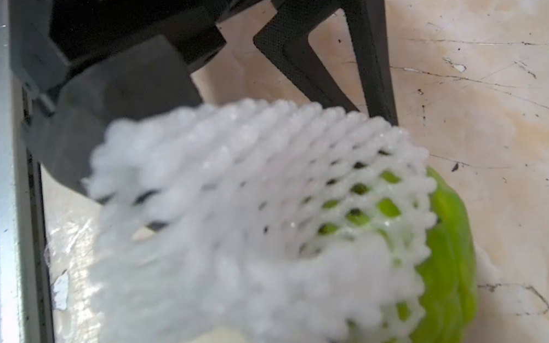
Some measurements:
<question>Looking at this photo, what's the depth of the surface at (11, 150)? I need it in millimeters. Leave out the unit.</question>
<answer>193</answer>
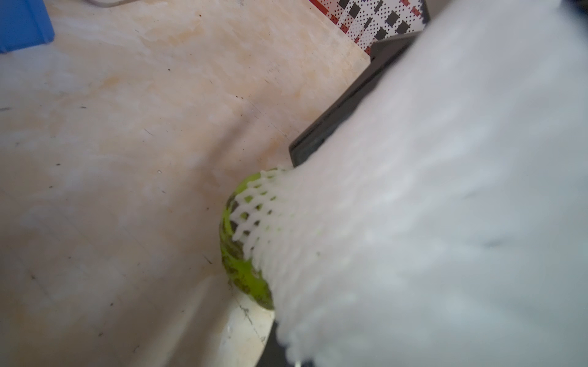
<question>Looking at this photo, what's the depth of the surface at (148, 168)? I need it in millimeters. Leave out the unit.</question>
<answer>142</answer>
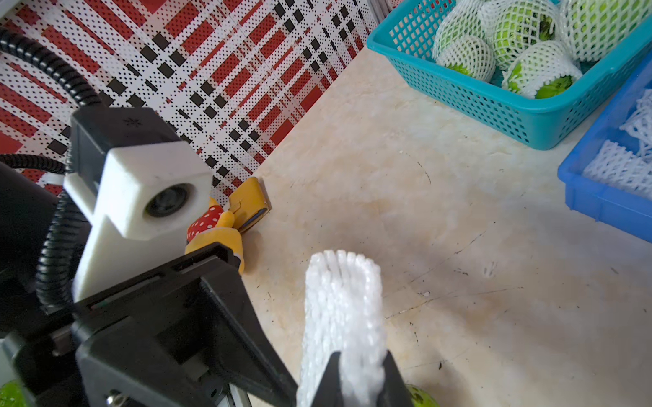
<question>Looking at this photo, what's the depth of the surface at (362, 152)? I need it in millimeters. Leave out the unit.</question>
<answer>502</answer>
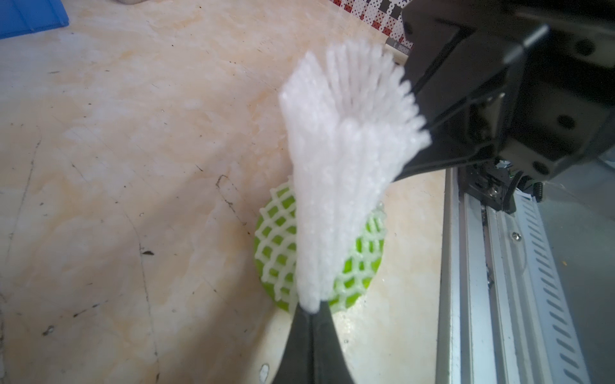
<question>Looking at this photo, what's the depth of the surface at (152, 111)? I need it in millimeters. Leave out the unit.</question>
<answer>188</answer>
